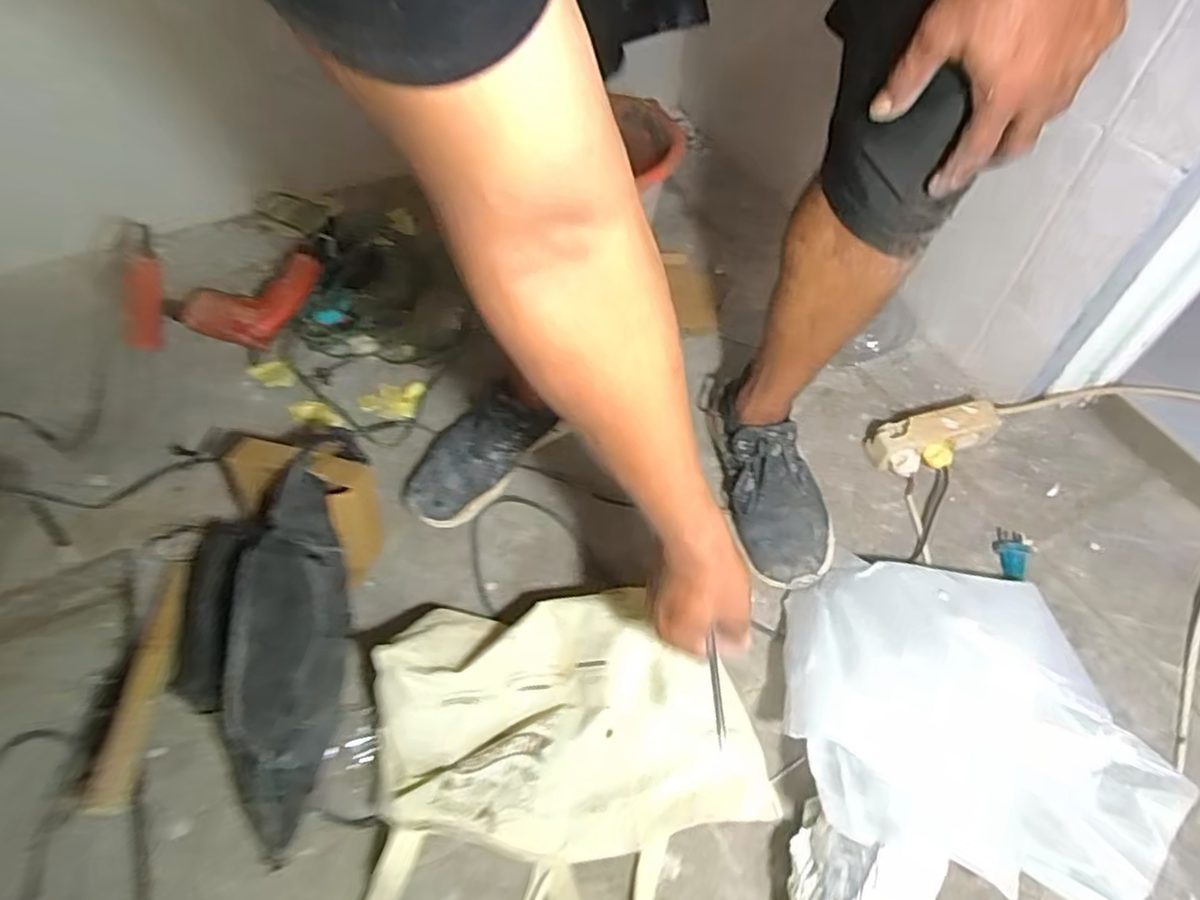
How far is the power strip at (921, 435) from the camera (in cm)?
82.6
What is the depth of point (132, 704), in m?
0.674
